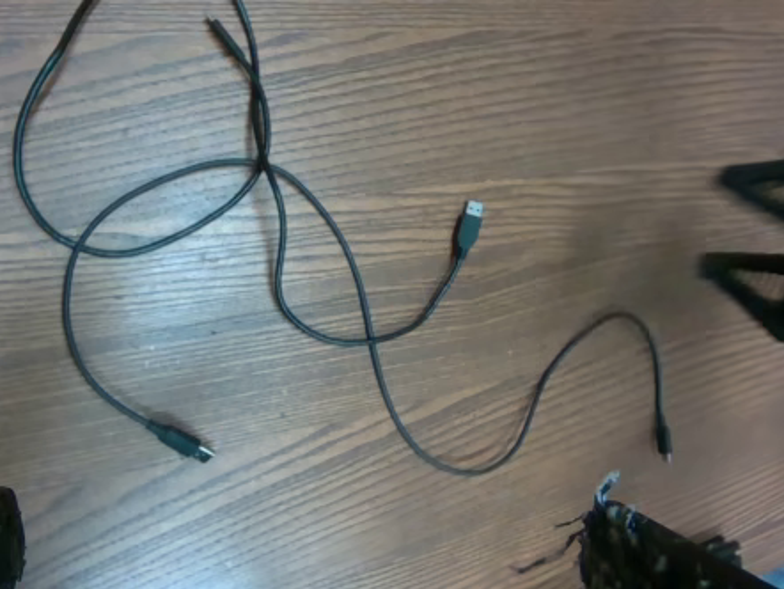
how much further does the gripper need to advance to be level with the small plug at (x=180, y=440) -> 24.0 cm
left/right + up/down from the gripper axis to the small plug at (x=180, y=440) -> 8.7 cm to the left; 17.0 cm down
